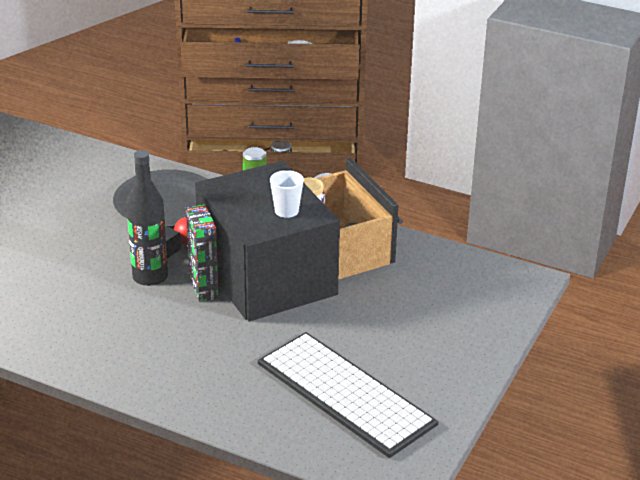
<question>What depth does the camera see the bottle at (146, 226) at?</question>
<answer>roughly 2.73 m</answer>
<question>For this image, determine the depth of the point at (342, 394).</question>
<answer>roughly 2.52 m</answer>
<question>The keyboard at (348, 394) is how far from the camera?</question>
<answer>roughly 2.52 m</answer>
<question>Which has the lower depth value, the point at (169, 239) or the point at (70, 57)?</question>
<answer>the point at (169, 239)</answer>
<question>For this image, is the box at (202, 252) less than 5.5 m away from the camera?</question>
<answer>yes</answer>
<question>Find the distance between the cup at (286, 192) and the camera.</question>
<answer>roughly 2.66 m</answer>
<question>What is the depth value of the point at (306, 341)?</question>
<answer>roughly 2.65 m</answer>
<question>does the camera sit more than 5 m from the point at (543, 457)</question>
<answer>no</answer>
